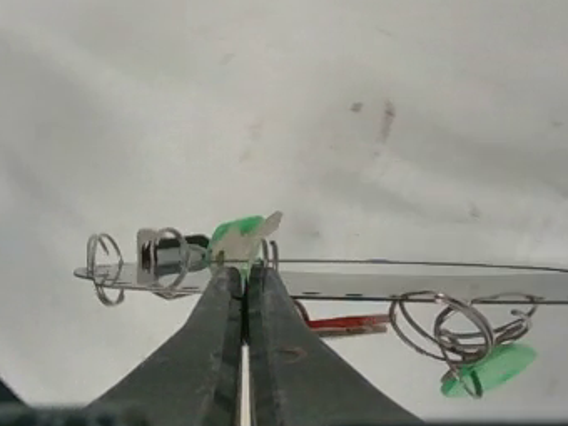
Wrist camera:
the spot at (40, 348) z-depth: 41.3 centimeters
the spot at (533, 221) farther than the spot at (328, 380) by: 20.1 centimeters
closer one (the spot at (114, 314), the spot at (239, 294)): The spot at (239, 294)
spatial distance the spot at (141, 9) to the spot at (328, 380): 34.8 centimeters
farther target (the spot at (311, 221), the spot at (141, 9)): The spot at (141, 9)
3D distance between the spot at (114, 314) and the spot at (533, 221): 22.1 centimeters
